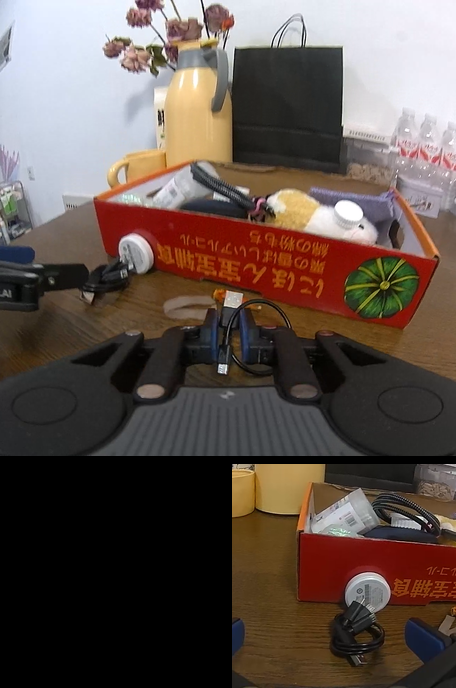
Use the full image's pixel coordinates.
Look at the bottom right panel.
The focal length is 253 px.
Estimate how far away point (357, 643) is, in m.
0.176
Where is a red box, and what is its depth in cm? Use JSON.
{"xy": [425, 579], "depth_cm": 22.3}
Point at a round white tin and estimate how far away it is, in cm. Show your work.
Location: (368, 590)
Edges: (364, 605), (373, 572)
Apparent size = sqrt((373 - 364)**2 + (605 - 572)**2) = 34 px
Actual size ~ 3.0 cm
Depth = focal length * actual size / apparent size = 253 * 3.0 / 34 = 22.3 cm
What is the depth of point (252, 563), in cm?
29.6
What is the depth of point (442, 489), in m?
0.561
